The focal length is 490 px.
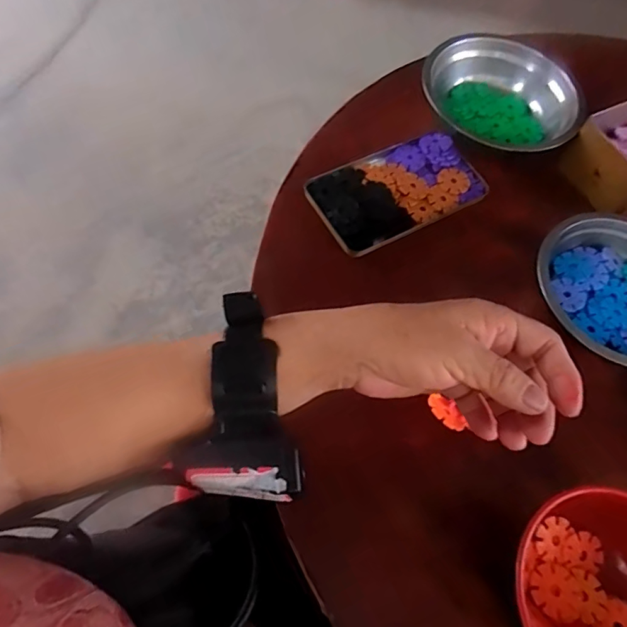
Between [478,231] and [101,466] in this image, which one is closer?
[101,466]

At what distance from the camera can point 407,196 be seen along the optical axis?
467 millimetres

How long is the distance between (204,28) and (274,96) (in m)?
0.268

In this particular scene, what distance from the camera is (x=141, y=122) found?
3.837ft

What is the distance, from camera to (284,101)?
4.029 feet

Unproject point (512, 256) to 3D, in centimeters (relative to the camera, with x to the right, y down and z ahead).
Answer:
(18.6, -5.3, 45.8)

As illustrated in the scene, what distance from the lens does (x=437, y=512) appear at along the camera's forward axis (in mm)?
362

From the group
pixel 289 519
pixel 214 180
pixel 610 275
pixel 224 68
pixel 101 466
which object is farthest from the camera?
pixel 224 68

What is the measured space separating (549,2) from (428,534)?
178.2 centimetres

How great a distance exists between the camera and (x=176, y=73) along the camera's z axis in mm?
1229

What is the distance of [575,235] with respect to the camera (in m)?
0.438

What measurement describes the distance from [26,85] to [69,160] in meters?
0.263

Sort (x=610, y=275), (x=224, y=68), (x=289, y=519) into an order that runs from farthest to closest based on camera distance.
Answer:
1. (x=224, y=68)
2. (x=610, y=275)
3. (x=289, y=519)

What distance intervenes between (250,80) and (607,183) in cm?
100.5

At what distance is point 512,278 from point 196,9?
48.67 inches

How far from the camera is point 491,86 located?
1.736ft

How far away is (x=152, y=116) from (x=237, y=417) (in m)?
1.103

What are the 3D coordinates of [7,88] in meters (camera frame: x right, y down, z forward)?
(-0.741, -0.546, 1.186)

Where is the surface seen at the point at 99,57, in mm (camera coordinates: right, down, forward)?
(-538, -644, 1231)

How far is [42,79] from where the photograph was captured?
120.1cm

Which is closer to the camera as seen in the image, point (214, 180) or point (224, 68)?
point (214, 180)

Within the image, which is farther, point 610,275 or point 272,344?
point 610,275

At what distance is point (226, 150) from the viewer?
3.758 feet
